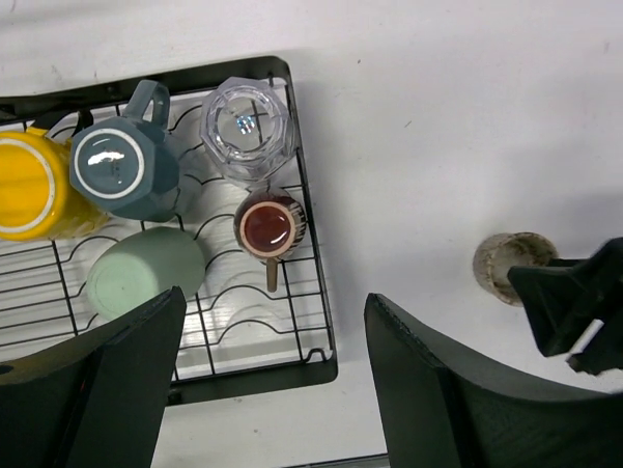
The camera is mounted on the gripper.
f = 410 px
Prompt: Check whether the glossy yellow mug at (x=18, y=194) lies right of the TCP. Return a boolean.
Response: false

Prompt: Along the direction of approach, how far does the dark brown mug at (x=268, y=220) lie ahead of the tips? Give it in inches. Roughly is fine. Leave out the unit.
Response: 5

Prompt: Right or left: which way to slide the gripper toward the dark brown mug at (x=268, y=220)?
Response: left

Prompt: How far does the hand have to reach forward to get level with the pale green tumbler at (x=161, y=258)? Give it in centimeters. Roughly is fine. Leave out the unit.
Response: 11

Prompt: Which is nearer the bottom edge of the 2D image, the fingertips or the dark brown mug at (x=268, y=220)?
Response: the fingertips

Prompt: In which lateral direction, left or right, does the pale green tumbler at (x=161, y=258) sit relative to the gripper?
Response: left

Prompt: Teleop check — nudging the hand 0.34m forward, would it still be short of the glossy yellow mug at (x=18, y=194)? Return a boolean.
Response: false

